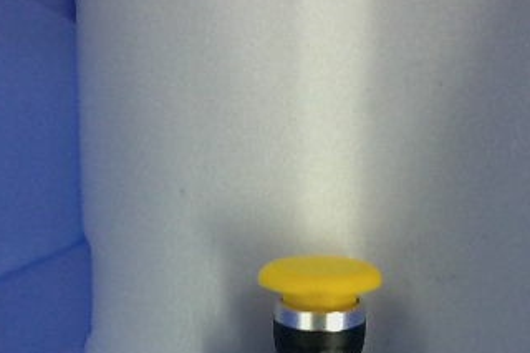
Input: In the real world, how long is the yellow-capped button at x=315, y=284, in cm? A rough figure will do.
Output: Around 4cm, longest side.
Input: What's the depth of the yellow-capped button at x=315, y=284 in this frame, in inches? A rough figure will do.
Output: I'd say 9in.
